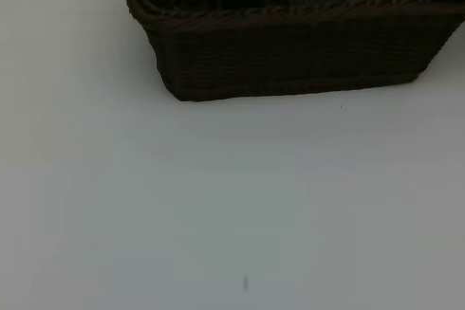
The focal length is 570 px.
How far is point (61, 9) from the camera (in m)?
0.60
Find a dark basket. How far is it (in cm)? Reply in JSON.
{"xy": [273, 48], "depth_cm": 46.6}
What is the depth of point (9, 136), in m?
0.50
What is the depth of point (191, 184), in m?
0.47
